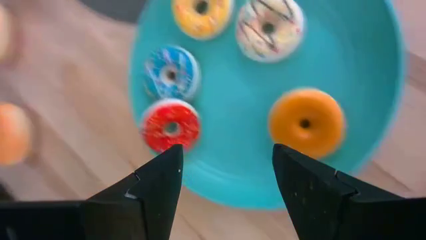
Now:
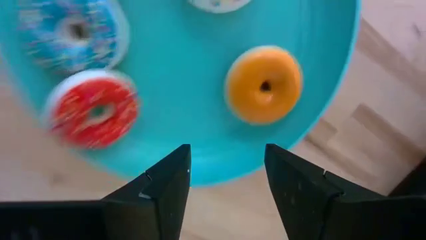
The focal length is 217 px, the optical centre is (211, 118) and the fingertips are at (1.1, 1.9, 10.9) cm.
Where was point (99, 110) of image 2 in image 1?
[173, 127]
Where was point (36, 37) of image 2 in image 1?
[150, 77]
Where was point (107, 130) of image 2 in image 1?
[176, 142]
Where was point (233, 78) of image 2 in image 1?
[272, 114]
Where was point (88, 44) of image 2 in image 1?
[175, 83]
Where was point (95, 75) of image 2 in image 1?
[173, 101]
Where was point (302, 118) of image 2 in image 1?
[346, 160]
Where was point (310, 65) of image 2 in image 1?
[356, 112]
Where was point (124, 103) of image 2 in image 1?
[189, 124]
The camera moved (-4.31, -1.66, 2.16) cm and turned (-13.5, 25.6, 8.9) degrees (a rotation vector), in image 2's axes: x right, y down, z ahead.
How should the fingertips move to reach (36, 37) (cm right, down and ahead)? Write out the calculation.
In image 1: (150, 77)
Lens distortion: small
Corrected for the turn = (150, 77) rotated by (13.5, -25.6, -8.9) degrees = (-6, 22)
Shift in x = -6 - 36 = -42 px
Pixels from centre = -6 - 211 = -217 px
Depth = (focal length * move right - pixels from centre * move ahead) / shift = (217 * (-4.31) - (-217) * 2.16) / (-42) = (-935.27 - (-468.72)) / (-42) = -466.55 / (-42) = 11.1 cm
Right of the camera: about -9.1 cm
Down from the camera: about -4.2 cm
Offset = (right, down, depth) - fingertips = (-9.1, -4.2, 11.1) - (1.1, 1.9, 10.9) = (-10.2, -6.1, 0.2) cm
Would the fingertips close on that exact spot? no
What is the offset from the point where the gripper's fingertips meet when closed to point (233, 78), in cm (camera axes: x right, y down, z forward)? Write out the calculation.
In image 1: (272, 114)
Lens distortion: small
Corrected for the turn = (272, 114) rotated by (13.5, -25.6, -8.9) degrees = (168, 60)
Shift in x = 168 - 233 = -65 px
Pixels from centre = 168 - 211 = -43 px
Depth = (focal length * move right - pixels from centre * move ahead) / shift = (217 * (-4.31) - (-43) * 2.16) / (-65) = (-935.27 - (-92.88)) / (-65) = -842.39 / (-65) = 13.0 cm
Right of the camera = (x - centre x) * depth / focal length = (233 - 211) * 13.0 / 217 = 1.3 cm
Down from the camera = (y - centre y) * depth / focal length = (78 - 118) * 13.0 / 217 = -2.4 cm
Offset = (right, down, depth) - fingertips = (1.3, -2.4, 13.0) - (1.1, 1.9, 10.9) = (0.2, -4.3, 2.1) cm
Would the fingertips close on that exact spot? no
